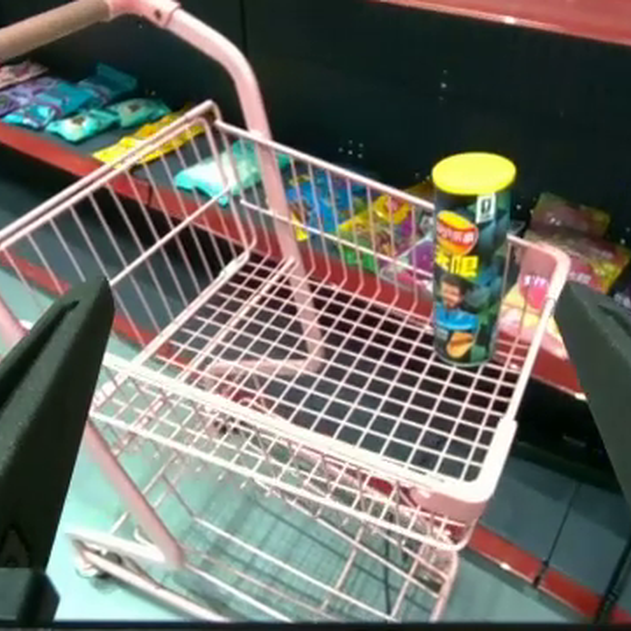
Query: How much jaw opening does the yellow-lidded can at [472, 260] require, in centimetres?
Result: 6.9 cm
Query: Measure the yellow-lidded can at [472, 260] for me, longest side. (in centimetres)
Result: 21.9 cm
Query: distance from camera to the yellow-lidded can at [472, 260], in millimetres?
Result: 522 mm
